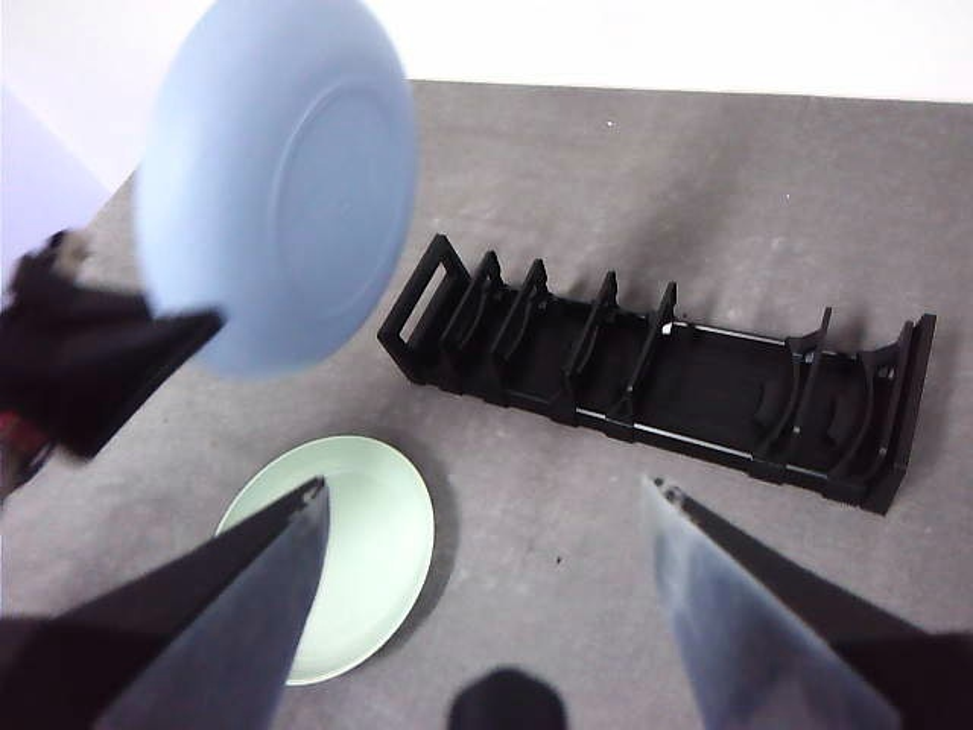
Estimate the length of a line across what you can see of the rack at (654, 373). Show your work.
Physical size ≈ 40.5 cm
Opposite edges: (389, 311), (917, 416)
Size in the image = √((917 − 389)² + (416 − 311)²) = 538 px
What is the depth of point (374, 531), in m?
0.571
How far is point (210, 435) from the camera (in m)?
0.676
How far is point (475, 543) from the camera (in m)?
0.546
